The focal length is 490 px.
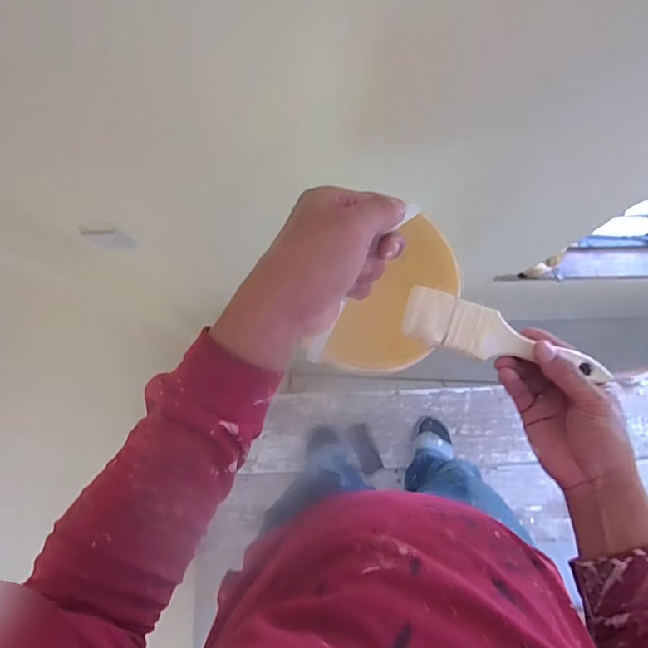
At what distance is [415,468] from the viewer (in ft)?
4.178

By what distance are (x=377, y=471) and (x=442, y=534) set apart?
1015 mm

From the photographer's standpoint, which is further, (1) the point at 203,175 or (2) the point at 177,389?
(1) the point at 203,175

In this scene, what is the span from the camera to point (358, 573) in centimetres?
31.0

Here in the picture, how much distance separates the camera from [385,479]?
132.2 cm

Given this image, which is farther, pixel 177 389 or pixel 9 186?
pixel 9 186

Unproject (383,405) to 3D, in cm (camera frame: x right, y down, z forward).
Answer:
(16.4, 22.4, 136.4)

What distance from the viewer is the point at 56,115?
79.8 centimetres

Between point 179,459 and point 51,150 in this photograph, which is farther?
point 51,150

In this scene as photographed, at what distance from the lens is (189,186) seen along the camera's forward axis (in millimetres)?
992

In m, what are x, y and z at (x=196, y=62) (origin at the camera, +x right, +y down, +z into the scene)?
(-0.236, -0.484, 0.915)

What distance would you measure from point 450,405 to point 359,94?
836 mm

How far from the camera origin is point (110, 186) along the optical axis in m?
0.911

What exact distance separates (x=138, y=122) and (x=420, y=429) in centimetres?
99.2

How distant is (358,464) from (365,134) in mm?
837

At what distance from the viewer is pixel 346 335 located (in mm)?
1358

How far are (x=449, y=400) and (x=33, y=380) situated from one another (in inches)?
39.31

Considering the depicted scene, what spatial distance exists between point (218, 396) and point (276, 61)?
3.163 ft

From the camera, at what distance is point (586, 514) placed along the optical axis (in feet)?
1.321

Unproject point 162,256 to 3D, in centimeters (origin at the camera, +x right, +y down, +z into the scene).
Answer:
(-33.7, -14.1, 102.9)

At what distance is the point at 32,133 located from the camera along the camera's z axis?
0.781 metres

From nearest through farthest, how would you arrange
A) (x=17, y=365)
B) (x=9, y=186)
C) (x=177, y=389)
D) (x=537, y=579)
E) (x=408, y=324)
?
(x=177, y=389) < (x=537, y=579) < (x=408, y=324) < (x=9, y=186) < (x=17, y=365)

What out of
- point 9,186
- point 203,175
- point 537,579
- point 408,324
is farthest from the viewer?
point 203,175
